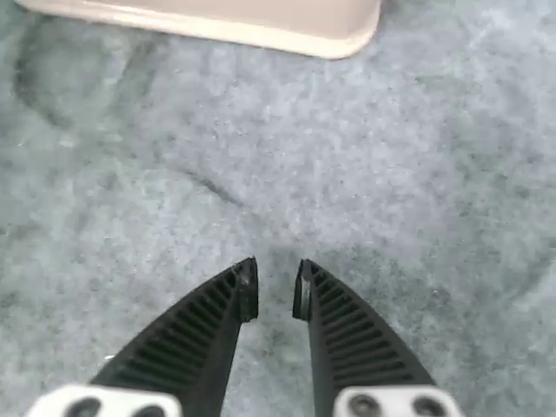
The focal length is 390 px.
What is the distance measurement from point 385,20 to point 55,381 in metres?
0.176

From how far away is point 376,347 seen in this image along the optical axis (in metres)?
0.091

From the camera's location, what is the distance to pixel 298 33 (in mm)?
145

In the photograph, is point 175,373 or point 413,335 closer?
point 175,373

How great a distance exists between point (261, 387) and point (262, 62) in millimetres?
117

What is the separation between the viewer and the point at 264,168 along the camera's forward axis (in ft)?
0.474

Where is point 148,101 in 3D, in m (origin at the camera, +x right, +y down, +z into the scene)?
(-0.046, -0.038, 0.147)

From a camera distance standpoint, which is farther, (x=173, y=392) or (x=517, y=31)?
(x=517, y=31)

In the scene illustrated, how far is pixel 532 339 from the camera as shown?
13.8 cm

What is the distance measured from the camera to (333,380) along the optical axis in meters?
0.081

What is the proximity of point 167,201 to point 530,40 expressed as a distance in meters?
0.153

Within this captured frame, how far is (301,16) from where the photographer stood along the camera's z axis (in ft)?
0.441

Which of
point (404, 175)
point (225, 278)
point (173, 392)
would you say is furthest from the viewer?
point (404, 175)

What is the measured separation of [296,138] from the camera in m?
0.146

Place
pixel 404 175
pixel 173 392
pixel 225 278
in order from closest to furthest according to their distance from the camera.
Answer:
pixel 173 392 < pixel 225 278 < pixel 404 175

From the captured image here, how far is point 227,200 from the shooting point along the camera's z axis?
0.467 feet

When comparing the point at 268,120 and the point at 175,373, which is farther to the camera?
the point at 268,120

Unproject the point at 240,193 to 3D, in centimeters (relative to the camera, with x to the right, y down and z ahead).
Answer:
(-1.2, -0.4, 14.3)

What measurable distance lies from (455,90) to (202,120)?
0.315 ft

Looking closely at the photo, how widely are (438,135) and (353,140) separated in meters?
0.032

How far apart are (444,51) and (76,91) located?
13.9 centimetres

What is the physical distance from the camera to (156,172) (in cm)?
14.3

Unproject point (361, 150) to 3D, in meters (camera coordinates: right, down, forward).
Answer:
(0.033, -0.020, 0.146)
